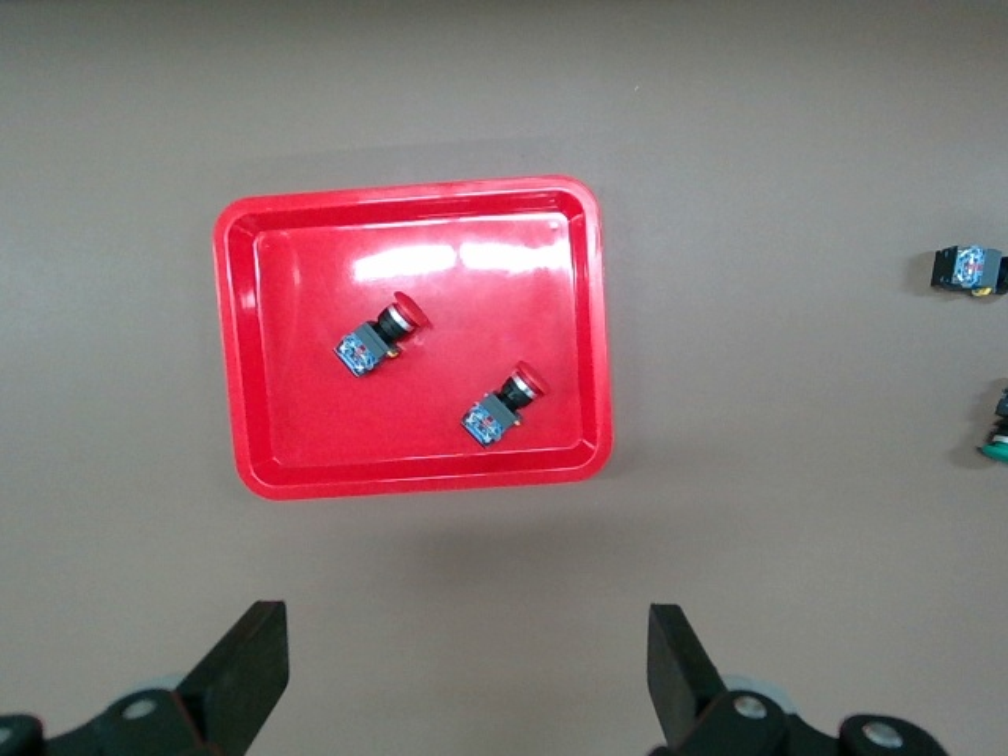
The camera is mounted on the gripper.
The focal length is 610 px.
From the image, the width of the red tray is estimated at 33.0 centimetres.
